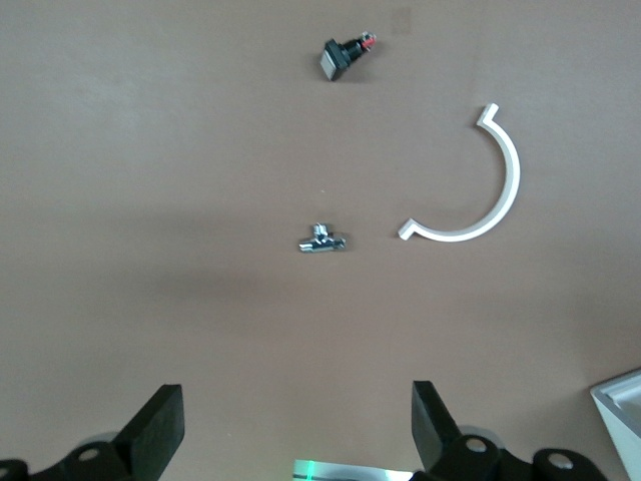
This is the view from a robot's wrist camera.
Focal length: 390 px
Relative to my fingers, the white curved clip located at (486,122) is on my right.
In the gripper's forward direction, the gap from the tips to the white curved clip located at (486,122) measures 32 cm.
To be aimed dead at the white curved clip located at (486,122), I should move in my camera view up.
